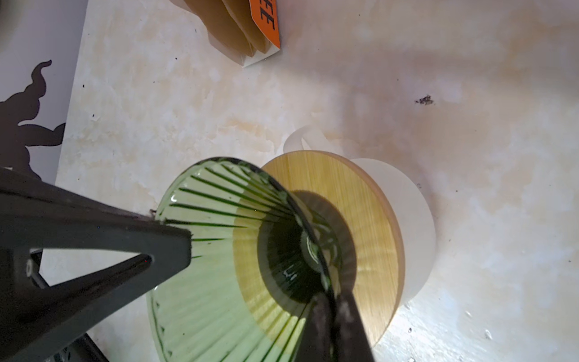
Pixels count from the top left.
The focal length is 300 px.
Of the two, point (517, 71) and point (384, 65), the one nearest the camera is point (517, 71).
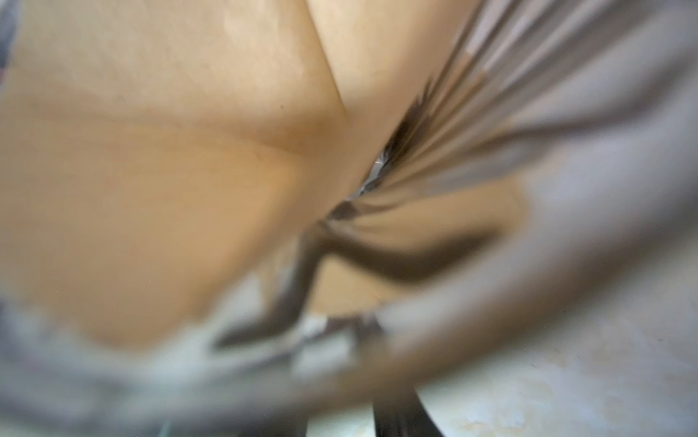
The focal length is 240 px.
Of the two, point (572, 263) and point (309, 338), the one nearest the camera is point (572, 263).
